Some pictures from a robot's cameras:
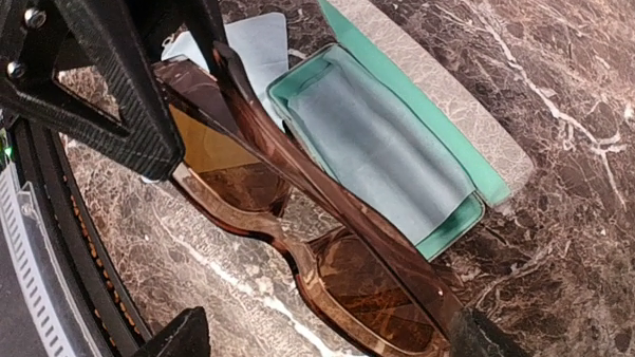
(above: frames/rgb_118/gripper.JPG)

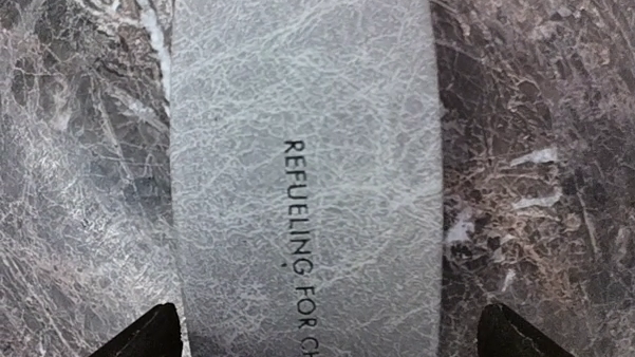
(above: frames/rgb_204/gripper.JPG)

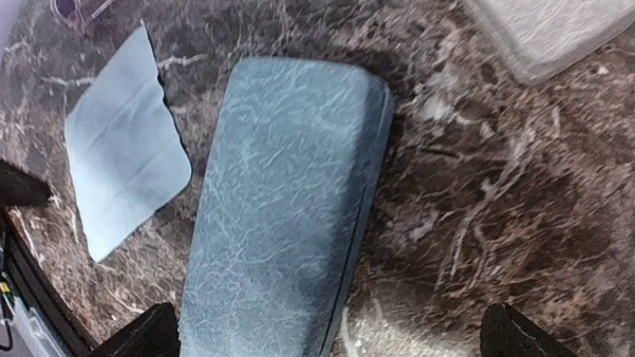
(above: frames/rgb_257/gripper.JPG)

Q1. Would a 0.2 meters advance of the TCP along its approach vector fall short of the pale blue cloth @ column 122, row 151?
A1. no

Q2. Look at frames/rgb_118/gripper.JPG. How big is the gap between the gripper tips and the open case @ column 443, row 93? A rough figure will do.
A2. 0.11 meters

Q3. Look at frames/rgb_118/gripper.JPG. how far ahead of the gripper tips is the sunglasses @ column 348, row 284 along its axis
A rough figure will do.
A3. 0.02 meters

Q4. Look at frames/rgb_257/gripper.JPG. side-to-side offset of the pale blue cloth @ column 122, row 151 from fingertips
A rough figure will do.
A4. 0.15 meters left

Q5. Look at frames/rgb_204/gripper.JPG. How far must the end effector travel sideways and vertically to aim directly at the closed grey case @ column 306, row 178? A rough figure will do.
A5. 0.01 meters left; 0.05 meters up

